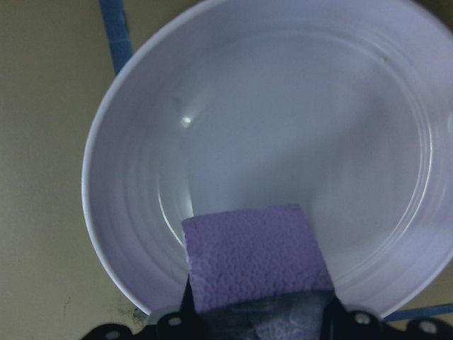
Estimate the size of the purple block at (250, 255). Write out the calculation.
Physical size: about 5.4 cm
Edges: (189, 266), (317, 244)
Size in the image = sqrt((317 - 189)^2 + (266 - 244)^2) = 130 px
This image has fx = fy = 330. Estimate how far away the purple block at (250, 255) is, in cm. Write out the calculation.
Distance = focal length * physical size / size in the image = 330 * 5.4 / 130 = 13.7 cm
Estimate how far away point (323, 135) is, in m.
0.173
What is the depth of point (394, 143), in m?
0.177
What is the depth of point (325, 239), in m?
0.200
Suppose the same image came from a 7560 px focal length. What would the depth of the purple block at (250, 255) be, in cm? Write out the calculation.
Distance = focal length * physical size / size in the image = 7560 * 5.4 / 130 = 314.0 cm
